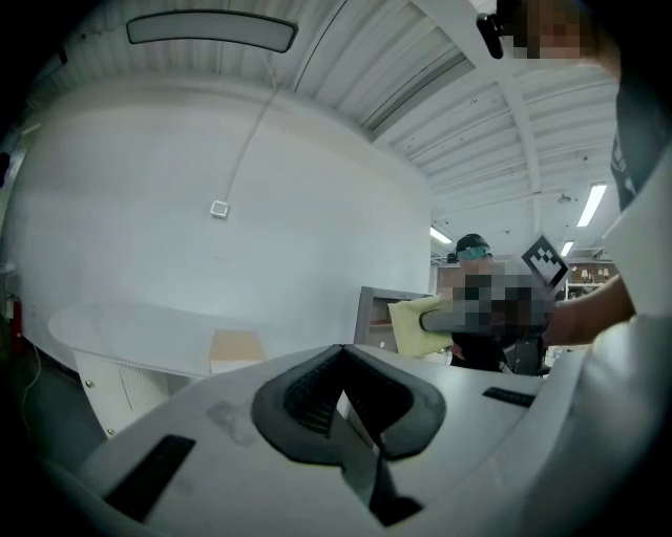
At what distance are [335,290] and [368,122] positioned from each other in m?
1.598

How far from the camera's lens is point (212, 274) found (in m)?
0.714

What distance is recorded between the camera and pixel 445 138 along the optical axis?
3.813ft

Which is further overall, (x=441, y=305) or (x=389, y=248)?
(x=389, y=248)

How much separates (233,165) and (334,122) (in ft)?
3.080

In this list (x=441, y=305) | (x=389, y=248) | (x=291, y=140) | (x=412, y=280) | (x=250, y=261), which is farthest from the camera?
(x=412, y=280)

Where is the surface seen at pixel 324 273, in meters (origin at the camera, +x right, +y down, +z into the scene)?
(-0.092, 0.032, 1.033)

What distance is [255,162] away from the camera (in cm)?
80.8

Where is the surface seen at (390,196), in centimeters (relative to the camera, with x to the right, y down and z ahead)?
(47.0, -66.3, 134.9)

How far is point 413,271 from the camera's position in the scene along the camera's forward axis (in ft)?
4.874

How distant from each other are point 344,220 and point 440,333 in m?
1.038

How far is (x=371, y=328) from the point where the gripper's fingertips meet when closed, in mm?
1052

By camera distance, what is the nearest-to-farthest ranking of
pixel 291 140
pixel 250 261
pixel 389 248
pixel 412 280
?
pixel 250 261, pixel 291 140, pixel 389 248, pixel 412 280

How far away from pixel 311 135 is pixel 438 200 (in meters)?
2.195

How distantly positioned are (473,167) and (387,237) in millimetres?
1530

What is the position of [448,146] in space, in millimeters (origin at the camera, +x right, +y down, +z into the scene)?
(1172, -1307, 1236)

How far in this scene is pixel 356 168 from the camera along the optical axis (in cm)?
117.2

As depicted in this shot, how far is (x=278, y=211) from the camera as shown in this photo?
89.0 cm

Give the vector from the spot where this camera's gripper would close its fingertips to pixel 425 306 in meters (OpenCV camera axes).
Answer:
(0.100, -0.005, 0.071)

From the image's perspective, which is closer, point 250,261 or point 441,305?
point 441,305

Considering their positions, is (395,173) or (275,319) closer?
(275,319)

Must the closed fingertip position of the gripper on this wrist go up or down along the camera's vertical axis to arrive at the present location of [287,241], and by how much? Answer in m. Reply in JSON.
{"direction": "up", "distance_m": 0.213}

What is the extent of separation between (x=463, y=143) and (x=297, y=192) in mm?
1768

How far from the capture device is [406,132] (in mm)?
1228

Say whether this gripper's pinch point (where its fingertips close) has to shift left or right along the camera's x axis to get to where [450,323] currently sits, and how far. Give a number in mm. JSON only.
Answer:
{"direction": "right", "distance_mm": 120}

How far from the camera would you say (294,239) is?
3.077 feet

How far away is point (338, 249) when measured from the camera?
1084mm
